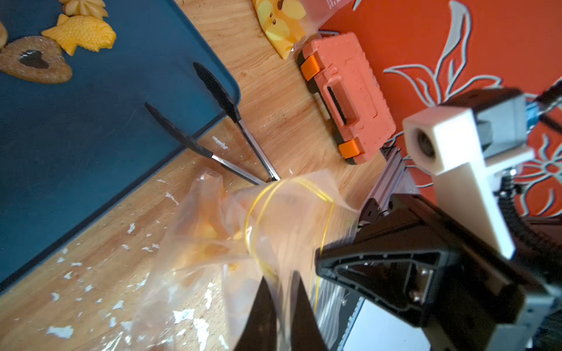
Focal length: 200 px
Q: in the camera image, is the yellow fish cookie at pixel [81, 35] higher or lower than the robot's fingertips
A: Higher.
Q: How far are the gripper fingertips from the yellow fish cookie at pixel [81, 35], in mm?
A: 333 millimetres.
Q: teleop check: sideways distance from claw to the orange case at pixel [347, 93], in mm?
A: Right: 135 millimetres.
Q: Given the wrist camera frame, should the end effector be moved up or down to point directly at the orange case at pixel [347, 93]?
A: Up.
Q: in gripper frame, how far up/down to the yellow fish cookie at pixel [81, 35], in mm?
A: Up: 115 millimetres.
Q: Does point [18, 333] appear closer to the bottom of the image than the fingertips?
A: Yes.
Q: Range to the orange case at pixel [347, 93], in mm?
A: 427 millimetres.
